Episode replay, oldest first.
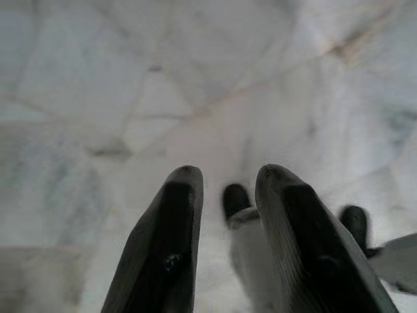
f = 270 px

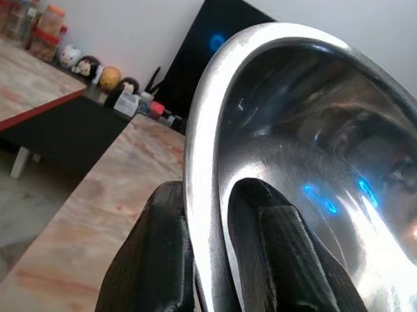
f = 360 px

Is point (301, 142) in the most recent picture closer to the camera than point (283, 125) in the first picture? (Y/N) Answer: Y
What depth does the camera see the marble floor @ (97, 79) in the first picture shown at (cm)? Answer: 80.9
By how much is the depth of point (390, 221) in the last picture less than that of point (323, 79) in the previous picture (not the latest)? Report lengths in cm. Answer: 50.0
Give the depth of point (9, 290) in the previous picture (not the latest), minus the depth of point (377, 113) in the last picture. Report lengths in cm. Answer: 64.4
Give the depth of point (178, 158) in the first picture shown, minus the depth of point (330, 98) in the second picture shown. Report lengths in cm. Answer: 52.6
